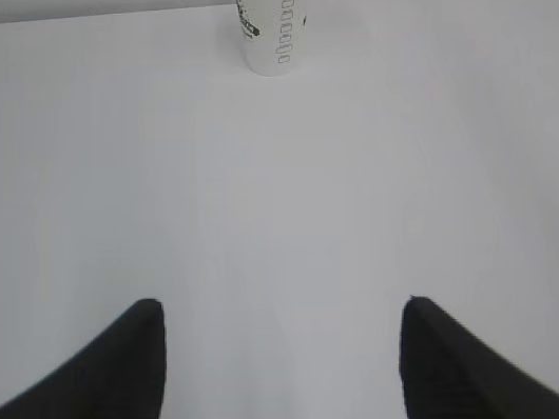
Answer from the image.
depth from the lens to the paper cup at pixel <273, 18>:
485 millimeters
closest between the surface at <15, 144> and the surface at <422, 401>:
the surface at <422, 401>
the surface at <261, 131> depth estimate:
501 millimeters
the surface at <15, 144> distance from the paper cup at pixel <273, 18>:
272 millimeters
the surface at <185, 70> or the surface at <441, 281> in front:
the surface at <441, 281>
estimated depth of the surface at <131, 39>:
593 millimeters
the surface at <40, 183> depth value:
463 millimeters
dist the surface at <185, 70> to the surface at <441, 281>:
345 millimeters
